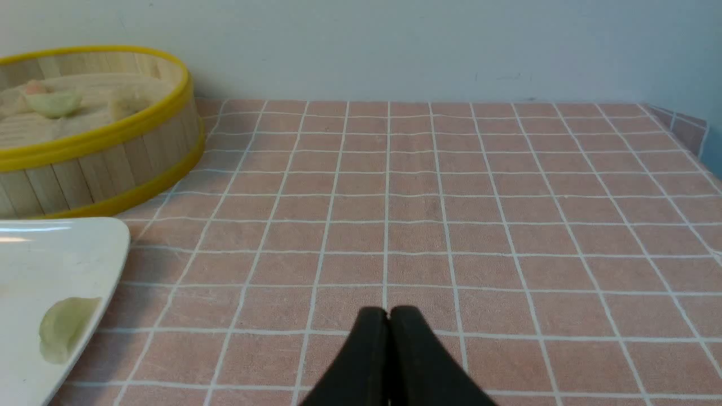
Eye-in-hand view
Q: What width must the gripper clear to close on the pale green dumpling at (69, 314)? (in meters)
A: 0.023 meters
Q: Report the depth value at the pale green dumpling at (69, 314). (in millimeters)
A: 308 millimeters
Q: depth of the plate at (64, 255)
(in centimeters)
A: 37.2 centimeters
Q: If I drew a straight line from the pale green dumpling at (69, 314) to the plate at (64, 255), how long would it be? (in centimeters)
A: 8.2 centimeters
